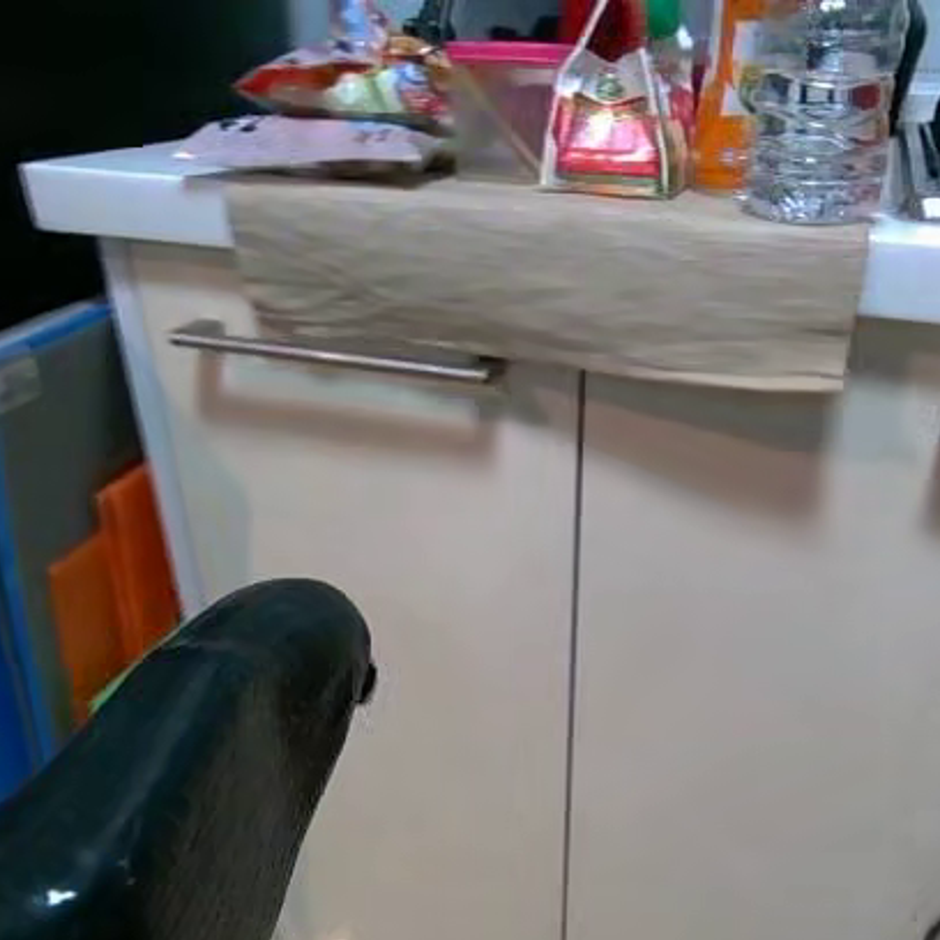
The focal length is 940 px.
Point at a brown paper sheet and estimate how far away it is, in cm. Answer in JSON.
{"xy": [537, 275], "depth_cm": 48.2}
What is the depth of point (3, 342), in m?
0.52
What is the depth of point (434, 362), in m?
0.52
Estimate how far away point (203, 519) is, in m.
0.66
